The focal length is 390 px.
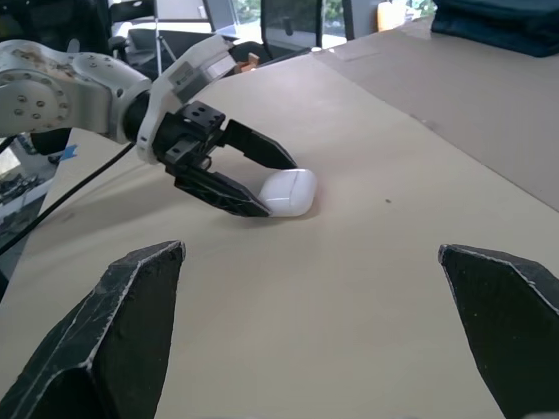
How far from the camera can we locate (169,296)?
91 millimetres

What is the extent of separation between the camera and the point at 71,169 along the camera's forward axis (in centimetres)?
49.1

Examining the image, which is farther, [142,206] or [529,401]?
[142,206]

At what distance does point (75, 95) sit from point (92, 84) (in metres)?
0.017

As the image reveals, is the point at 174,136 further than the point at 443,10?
No

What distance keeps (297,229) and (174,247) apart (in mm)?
216

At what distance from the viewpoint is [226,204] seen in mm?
324

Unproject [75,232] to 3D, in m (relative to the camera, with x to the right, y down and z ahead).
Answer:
(-0.196, 0.022, 0.378)

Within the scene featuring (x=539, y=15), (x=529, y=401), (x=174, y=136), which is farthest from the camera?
(x=539, y=15)

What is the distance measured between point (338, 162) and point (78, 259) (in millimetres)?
253

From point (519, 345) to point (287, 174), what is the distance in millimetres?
284

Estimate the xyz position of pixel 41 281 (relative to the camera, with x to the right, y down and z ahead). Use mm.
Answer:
(-199, 60, 328)

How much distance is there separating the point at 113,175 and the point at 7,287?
0.548 ft

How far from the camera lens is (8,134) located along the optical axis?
0.333 meters

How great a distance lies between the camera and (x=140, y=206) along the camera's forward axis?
391 millimetres

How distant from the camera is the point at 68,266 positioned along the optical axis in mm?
336

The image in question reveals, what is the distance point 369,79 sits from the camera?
0.571m

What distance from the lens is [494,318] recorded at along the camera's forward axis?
0.078 meters

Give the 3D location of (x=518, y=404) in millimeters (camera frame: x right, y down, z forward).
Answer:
(45, 37, 71)

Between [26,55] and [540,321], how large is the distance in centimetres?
38.8

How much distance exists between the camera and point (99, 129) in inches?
14.04

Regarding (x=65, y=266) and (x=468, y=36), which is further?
(x=468, y=36)

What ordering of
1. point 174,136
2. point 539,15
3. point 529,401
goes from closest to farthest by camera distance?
point 529,401
point 174,136
point 539,15
